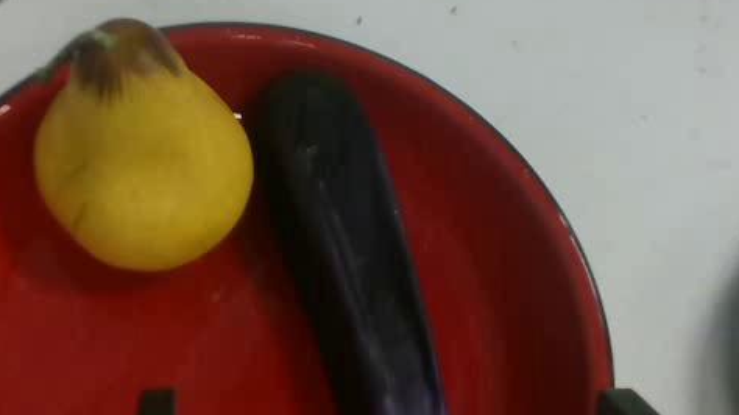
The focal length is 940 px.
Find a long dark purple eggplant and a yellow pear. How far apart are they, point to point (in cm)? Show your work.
Long dark purple eggplant: at (318, 156), depth: about 33.9 cm
Yellow pear: at (142, 153), depth: about 30.1 cm
Offset across the image: about 5.9 cm
Depth offset = 33.9 - 30.1 = 3.8 cm
Distance = sqrt(offset across the image^2 + depth offset^2) = sqrt(5.9^2 + 3.8^2) = 7.0 cm
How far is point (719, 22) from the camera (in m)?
0.438
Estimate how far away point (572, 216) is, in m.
0.384
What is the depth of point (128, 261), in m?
0.320
